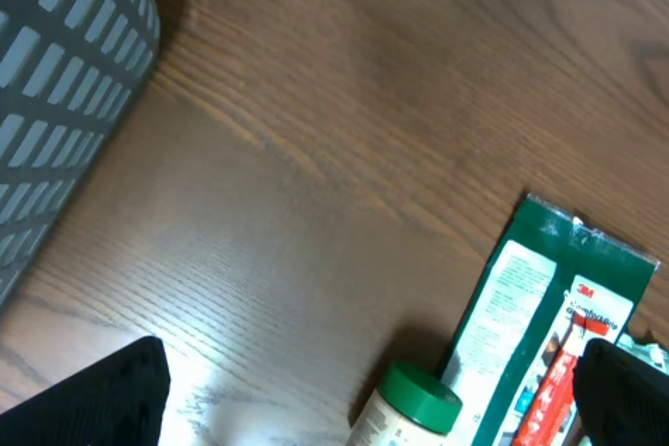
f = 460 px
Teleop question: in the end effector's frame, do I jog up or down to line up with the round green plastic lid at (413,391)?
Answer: Move the gripper down.
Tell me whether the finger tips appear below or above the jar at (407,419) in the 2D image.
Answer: The finger tips appear above the jar at (407,419) in the 2D image.
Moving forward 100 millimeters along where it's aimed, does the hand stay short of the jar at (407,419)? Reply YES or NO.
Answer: YES.
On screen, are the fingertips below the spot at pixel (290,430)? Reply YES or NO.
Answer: NO.
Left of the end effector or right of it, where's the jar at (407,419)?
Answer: Confirmed: right.
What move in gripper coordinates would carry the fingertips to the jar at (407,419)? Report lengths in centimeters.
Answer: You'd move 3.0 centimeters to the right, 22.2 centimeters down and 16.1 centimeters forward.
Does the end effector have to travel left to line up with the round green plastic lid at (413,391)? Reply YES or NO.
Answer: NO.
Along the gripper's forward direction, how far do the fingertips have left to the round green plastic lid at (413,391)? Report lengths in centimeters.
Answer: That'd be 17.3 centimeters.
